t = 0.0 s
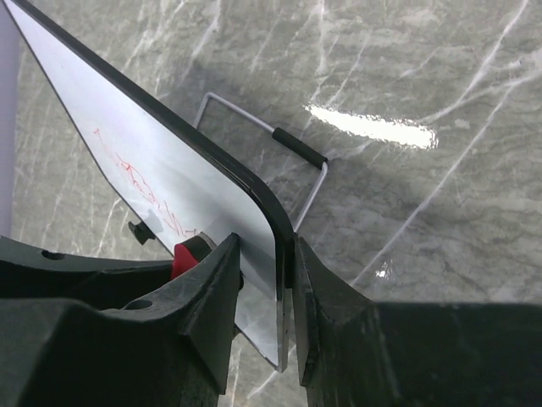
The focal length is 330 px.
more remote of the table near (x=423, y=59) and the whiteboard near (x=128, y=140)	The table
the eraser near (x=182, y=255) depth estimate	0.172 metres
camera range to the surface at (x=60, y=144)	0.504 metres
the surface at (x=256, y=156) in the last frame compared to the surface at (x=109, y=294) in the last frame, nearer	The surface at (x=109, y=294) in the last frame
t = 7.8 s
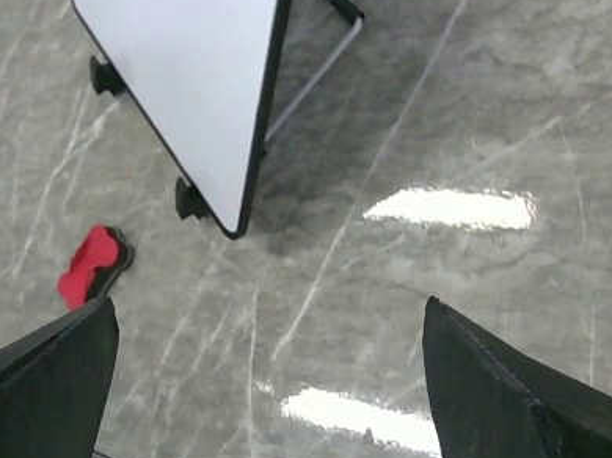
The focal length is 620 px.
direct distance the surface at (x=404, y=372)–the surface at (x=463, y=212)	0.098 metres
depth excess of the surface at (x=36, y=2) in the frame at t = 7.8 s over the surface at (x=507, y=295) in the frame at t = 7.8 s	0.260 metres
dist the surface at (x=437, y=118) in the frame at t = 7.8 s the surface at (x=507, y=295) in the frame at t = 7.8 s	0.111 metres
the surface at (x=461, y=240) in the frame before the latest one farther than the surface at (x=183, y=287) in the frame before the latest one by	0.123 metres
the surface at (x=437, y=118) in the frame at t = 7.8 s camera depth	0.366 metres
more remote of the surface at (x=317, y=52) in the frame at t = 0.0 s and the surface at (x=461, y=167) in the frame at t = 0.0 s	The surface at (x=317, y=52) in the frame at t = 0.0 s
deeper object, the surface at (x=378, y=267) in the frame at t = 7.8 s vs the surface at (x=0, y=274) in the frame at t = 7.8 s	The surface at (x=0, y=274) in the frame at t = 7.8 s
